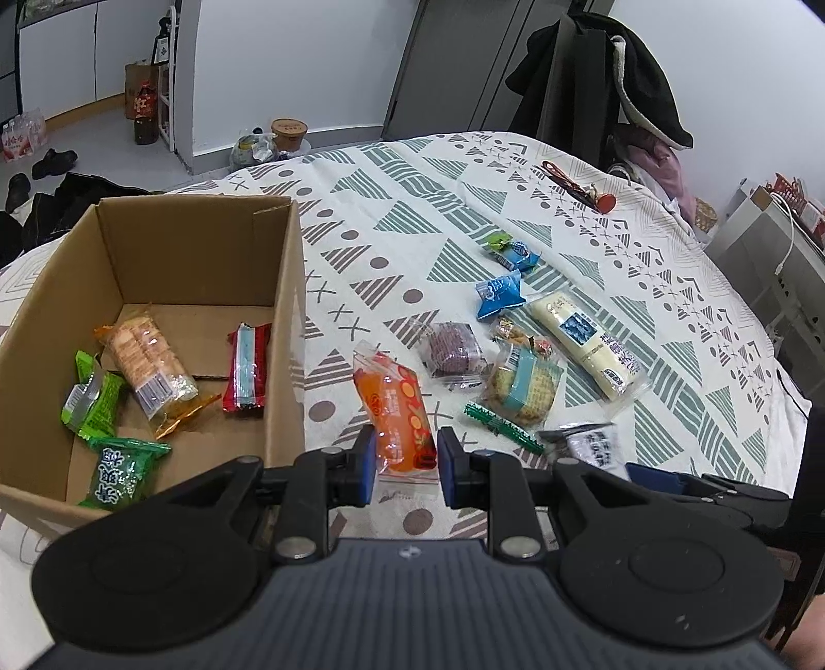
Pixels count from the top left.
**Question:** Sweeping the orange snack packet near (397, 407) closer to the red bar: fingers go on which side of the orange snack packet near (397, 407), right or left, in the camera view?
**Answer:** right

**Question:** Does nudging the orange snack packet near (397, 407) toward the left edge of the picture mean closing in on the red bar sideways?
**Answer:** yes

**Question:** A robot ignoring depth compares the image sizes of the orange snack packet near (397, 407) and the green strip. Would it overestimate or underestimate the true size of the green strip relative to the orange snack packet near (397, 407)?
**Answer:** underestimate

**Question:** For the longest reach from an image edge to the biscuit pack, should the arm enter from the right or left edge?
**Answer:** right

**Question:** If two balls were rolled at equal speed straight from the camera, one to the green strip and one to the orange snack packet near (397, 407), which object would be hit later, the green strip or the orange snack packet near (397, 407)?
**Answer:** the green strip

**Question:** Of the two upright gridlines in a rule-of-thirds overlay, which one, right or left, is more distant from the biscuit pack?
**Answer:** right

